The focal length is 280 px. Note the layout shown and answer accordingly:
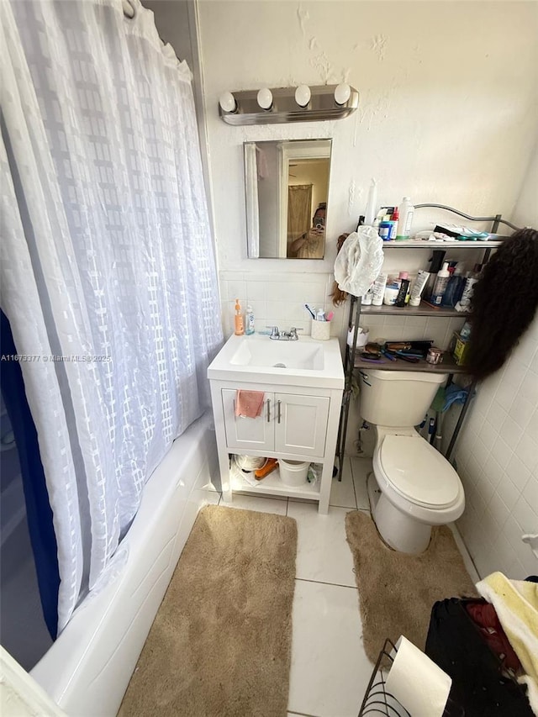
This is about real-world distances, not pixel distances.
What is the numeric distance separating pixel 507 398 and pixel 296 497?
1.14 meters

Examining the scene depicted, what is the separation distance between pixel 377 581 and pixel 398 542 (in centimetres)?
20

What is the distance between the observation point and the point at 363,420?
5.89 ft

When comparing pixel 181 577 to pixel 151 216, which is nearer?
pixel 151 216

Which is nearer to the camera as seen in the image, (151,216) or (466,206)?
(151,216)

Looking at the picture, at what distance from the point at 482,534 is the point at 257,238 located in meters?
1.78

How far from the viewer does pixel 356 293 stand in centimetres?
130

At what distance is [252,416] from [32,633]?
1035mm

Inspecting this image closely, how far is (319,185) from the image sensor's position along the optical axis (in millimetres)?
1358

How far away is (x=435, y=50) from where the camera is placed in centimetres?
114

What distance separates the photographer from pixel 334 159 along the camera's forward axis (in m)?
1.32

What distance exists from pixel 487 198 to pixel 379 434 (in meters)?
1.23

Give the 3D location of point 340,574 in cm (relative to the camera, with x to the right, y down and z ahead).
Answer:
(33, 99, 131)

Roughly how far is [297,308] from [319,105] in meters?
0.90

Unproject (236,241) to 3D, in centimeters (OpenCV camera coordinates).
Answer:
(-17, -63, 154)

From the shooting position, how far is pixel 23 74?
0.57 metres

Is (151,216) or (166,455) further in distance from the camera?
(166,455)

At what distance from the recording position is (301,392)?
4.16ft

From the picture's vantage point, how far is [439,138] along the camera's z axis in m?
1.24

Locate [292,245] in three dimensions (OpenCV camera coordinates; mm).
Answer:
(119, -585, 1467)

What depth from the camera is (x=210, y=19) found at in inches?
47.0
